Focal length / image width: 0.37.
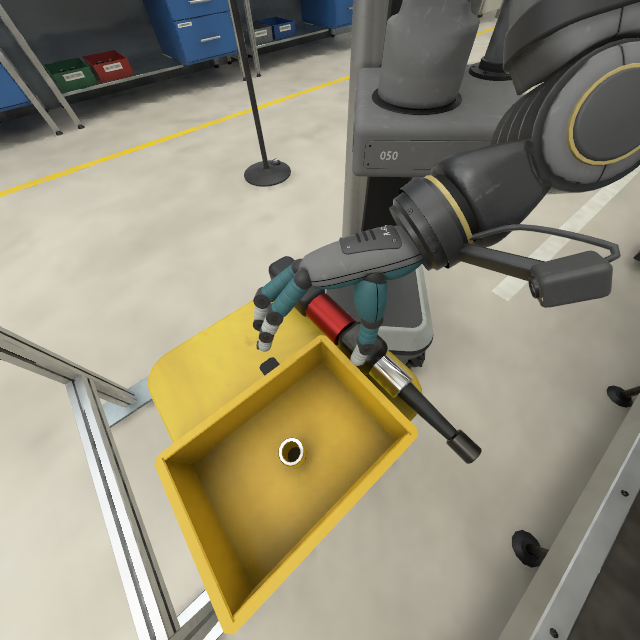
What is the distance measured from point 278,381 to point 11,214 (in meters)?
2.48

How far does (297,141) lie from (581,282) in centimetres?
242.9

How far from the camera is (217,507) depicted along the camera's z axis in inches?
10.08

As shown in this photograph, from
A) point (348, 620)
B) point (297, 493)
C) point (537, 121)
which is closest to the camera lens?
point (537, 121)

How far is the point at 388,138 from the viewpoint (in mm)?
403

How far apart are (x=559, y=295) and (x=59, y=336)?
1.63m

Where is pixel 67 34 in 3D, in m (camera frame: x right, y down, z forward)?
(-2.340, -2.646, 2.411)

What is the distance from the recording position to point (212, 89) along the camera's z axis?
2787 mm

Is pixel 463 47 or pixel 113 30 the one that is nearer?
pixel 463 47

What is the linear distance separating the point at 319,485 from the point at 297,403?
86 millimetres

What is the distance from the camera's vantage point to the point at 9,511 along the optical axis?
80.5 cm

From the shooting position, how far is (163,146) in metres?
2.10

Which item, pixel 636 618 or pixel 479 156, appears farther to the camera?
pixel 636 618

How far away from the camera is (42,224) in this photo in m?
1.59

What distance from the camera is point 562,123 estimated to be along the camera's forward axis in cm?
13.0

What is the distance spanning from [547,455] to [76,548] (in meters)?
1.46

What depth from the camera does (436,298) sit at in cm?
119.3

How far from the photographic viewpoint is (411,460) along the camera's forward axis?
84.4 centimetres

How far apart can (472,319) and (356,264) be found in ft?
3.76

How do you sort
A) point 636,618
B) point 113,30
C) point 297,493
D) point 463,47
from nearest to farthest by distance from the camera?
point 297,493
point 463,47
point 636,618
point 113,30

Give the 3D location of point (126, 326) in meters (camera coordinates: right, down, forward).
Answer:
(-0.866, 0.029, 1.164)

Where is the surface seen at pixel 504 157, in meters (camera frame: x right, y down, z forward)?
(0.100, -0.088, 0.141)
